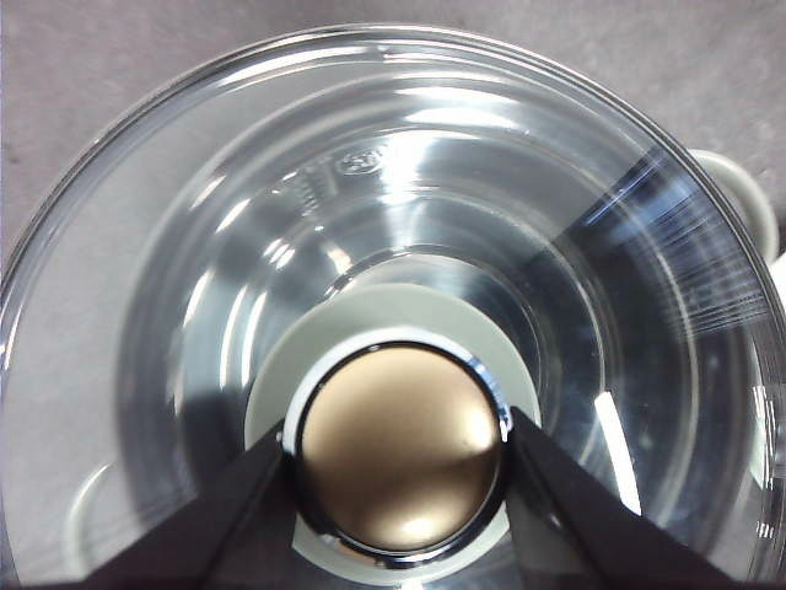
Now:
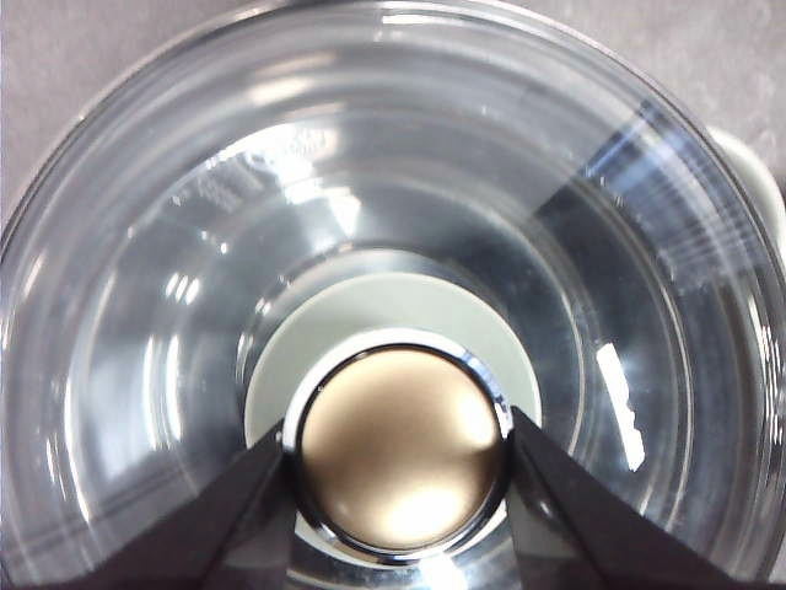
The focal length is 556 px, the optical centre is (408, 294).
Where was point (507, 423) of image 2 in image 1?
moved
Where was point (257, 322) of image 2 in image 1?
hidden
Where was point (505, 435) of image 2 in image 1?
moved
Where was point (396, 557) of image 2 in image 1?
moved
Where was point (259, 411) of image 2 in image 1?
moved
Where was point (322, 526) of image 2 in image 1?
moved
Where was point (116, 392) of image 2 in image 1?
[212, 350]
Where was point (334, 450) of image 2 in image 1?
moved
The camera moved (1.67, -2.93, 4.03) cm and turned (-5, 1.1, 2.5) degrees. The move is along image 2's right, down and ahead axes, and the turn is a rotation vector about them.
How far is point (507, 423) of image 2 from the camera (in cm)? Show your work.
Same point in image 1: it moved, so can't triangulate
Estimated depth ≈ 10.9 cm
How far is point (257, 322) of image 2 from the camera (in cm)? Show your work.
Same point in image 1: hidden, so can't triangulate
Estimated depth ≈ 27.2 cm
